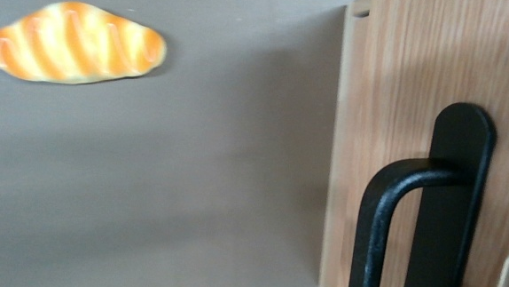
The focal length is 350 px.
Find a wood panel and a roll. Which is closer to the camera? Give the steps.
Wood panel: at (425, 82), depth ≈ 15.9 cm
Roll: at (80, 41), depth ≈ 27.8 cm
Depths: 15.9 < 27.8
Answer: wood panel
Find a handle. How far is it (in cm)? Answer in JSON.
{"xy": [373, 259], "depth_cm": 13.0}
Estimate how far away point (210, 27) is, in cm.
32.4
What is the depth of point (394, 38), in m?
0.18
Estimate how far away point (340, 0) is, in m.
0.34
